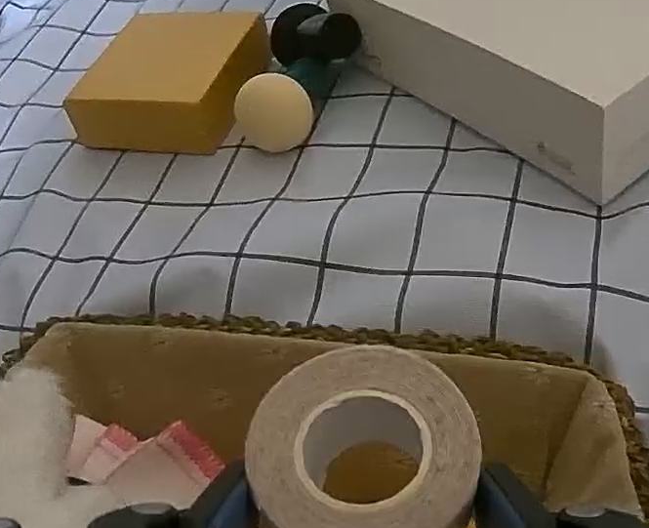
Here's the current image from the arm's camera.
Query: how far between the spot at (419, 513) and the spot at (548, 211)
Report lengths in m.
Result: 0.185 metres
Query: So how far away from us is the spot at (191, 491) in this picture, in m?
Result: 0.254 metres
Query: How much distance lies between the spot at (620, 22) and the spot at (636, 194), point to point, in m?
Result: 0.072 metres
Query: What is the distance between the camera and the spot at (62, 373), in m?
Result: 0.287 metres
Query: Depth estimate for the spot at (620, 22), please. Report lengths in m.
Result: 0.273 metres
